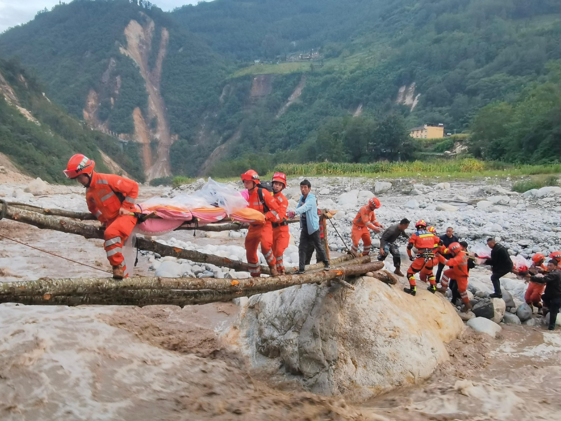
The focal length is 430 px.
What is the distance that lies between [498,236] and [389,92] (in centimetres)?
6657

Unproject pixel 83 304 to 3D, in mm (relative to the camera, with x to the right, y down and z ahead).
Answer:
(-1660, 788, 3547)

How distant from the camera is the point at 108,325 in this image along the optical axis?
6.86 m

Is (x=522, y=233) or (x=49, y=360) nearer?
(x=49, y=360)

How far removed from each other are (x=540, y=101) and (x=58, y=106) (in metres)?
57.5

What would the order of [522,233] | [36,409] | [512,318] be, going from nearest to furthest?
[36,409] → [512,318] → [522,233]

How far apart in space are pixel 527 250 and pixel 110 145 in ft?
207

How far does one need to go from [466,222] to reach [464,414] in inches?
418

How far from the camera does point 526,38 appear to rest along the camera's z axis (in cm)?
6691

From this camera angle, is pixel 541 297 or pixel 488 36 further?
pixel 488 36

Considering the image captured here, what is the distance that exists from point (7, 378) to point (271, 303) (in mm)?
3591

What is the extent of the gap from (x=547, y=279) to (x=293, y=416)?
5040 millimetres

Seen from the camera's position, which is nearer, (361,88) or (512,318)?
(512,318)

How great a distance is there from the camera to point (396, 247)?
911 cm

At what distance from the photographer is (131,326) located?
22.7 feet

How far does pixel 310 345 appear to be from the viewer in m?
5.57

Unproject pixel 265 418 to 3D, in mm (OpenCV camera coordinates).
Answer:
(-169, 2289, 4716)

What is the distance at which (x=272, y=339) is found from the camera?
19.8 feet

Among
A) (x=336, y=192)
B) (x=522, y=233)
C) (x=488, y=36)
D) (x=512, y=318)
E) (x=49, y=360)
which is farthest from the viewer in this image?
(x=488, y=36)

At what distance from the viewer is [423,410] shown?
4.75 meters

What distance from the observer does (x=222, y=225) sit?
5838 mm

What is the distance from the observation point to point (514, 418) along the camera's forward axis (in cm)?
457

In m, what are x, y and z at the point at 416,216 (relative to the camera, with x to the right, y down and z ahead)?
(4.88, 0.22, 15.62)
